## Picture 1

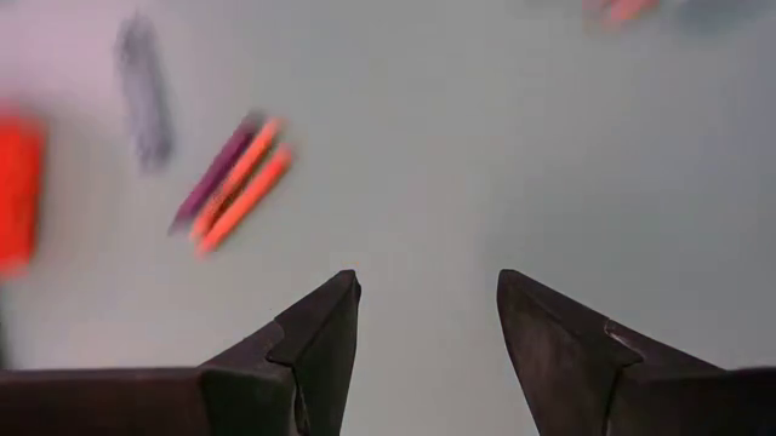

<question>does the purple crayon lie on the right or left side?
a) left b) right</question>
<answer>a</answer>
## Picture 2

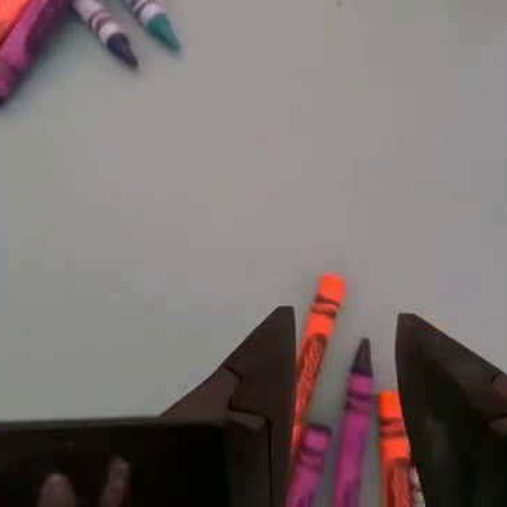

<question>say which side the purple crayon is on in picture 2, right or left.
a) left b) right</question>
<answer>b</answer>
